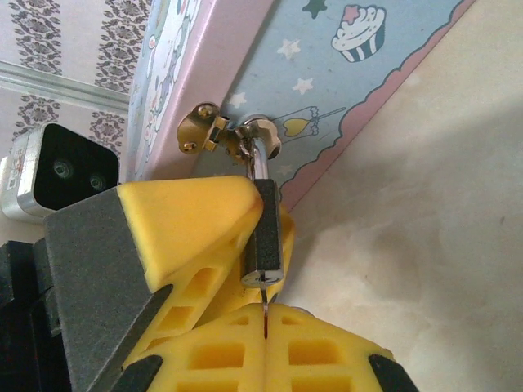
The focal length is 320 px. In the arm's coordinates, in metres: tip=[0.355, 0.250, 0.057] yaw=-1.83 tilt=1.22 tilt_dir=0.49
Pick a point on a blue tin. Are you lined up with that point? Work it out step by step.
Blue tin: at (368, 90)
Spot straight below the gripper: (263, 320)
Gap right in the picture: about 0.020 m
Gap up in the picture: about 0.078 m
Picture right, in the arm's axes = (cos(yaw), sin(yaw)) = (cos(-1.83), sin(-1.83)) = (-0.256, -0.967)
Picture up, in the arm's axes = (-sin(yaw), cos(yaw)) = (0.967, -0.256)
Move = gap right * picture right + gap up * picture up = 0.020 * (-0.256, -0.967) + 0.078 * (0.967, -0.256) = (0.070, -0.039) m
Goal = tip + move = (0.355, 0.250) + (0.070, -0.039) = (0.425, 0.211) m
Distance to move = sqrt(0.070^2 + (-0.039)^2) = 0.080 m
Lined up (within 0.02 m)? 0.080 >= 0.02, so no
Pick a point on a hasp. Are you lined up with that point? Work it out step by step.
Hasp: at (200, 126)
Spot straight below the gripper: (263, 320)
Gap right in the picture: about -0.009 m
Gap up in the picture: about 0.064 m
Picture right, in the arm's axes = (cos(yaw), sin(yaw)) = (cos(-1.83), sin(-1.83)) = (-0.256, -0.967)
Picture up, in the arm's axes = (-sin(yaw), cos(yaw)) = (0.967, -0.256)
Move = gap right * picture right + gap up * picture up = -0.009 * (-0.256, -0.967) + 0.064 * (0.967, -0.256) = (0.064, -0.008) m
Goal = tip + move = (0.355, 0.250) + (0.064, -0.008) = (0.419, 0.242) m
Distance to move = sqrt(0.064^2 + (-0.008)^2) = 0.064 m
Lined up (within 0.02 m)? 0.064 >= 0.02, so no
